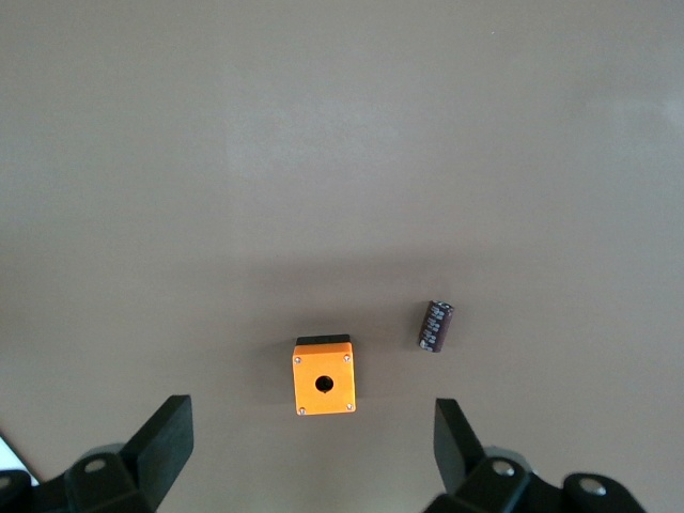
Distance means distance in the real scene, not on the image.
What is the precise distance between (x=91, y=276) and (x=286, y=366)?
10.95 inches

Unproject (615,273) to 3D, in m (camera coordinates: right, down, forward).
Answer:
(0.359, 0.020, 0.544)

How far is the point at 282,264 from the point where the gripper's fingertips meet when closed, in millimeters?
378

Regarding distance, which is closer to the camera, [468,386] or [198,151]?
[198,151]

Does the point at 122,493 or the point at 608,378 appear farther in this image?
the point at 608,378

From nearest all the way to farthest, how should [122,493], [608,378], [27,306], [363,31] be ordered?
[122,493], [363,31], [27,306], [608,378]

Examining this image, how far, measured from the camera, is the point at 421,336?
542mm

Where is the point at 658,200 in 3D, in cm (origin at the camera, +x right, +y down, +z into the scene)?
(40.5, -7.5, 52.8)

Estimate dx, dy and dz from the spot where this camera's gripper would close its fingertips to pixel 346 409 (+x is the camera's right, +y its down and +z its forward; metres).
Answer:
(0.013, 0.125, 0.339)

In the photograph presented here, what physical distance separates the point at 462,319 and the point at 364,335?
131mm

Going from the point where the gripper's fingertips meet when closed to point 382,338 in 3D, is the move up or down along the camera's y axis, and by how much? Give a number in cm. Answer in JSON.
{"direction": "down", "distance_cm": 4.7}

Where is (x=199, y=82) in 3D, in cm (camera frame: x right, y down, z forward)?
(-17.4, -20.9, 49.1)

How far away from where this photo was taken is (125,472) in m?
0.112

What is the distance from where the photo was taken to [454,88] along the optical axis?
49.8cm

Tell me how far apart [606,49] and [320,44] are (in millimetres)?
345

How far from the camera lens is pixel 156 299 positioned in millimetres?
536

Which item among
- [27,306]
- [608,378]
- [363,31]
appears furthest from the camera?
[608,378]

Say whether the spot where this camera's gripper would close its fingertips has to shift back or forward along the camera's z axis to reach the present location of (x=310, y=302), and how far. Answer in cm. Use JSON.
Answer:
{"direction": "forward", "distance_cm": 37.8}

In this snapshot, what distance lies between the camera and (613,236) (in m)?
0.535

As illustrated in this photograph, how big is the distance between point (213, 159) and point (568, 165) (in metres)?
0.443

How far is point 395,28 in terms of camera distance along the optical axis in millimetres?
484

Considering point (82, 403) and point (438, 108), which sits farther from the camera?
point (82, 403)

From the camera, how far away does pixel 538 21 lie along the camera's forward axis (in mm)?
486

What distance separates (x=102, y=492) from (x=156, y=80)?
0.501 metres

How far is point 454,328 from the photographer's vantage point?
552 mm

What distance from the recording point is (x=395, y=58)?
0.490 meters

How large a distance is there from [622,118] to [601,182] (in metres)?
0.081
